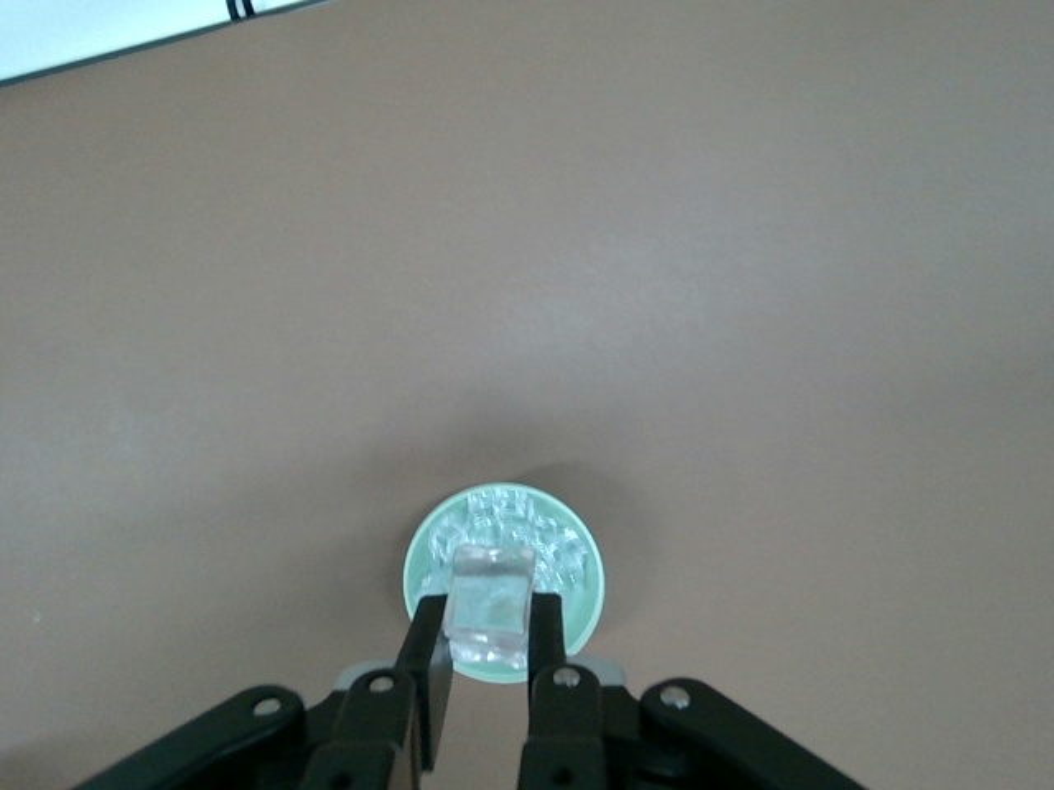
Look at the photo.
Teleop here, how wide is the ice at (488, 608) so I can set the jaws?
Best guess: 1.9 cm.
